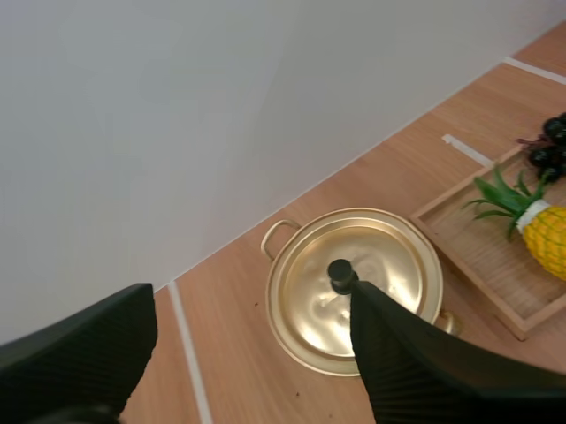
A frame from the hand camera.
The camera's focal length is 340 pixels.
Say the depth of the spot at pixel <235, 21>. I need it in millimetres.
Approx. 328 mm
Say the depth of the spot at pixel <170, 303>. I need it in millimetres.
Approx. 494 mm
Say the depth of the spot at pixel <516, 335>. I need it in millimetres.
Approx. 308 mm
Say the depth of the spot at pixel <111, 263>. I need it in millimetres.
Approx. 450 mm
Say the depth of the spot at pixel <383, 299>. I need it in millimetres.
Approx. 96 mm
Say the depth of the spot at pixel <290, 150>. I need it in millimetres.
Approx. 458 mm
